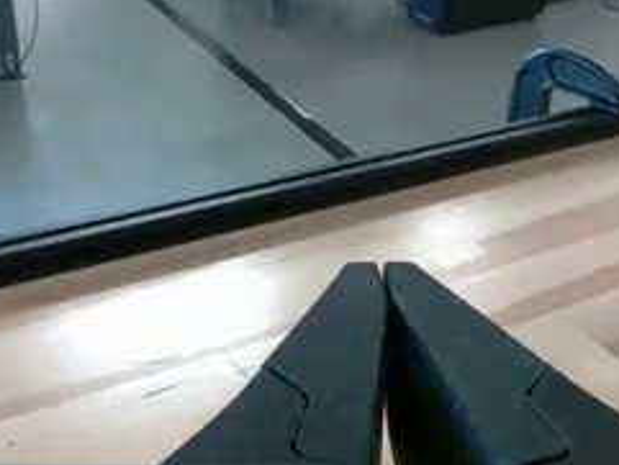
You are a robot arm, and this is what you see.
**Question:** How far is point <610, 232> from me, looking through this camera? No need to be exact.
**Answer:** 0.5 meters

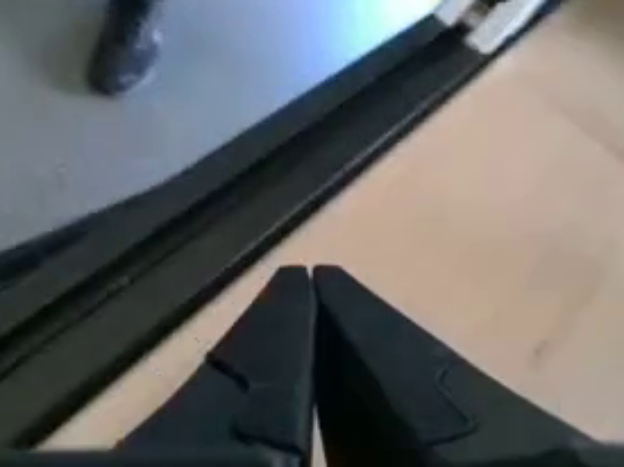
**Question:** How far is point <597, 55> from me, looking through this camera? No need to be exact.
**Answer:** 0.2 meters

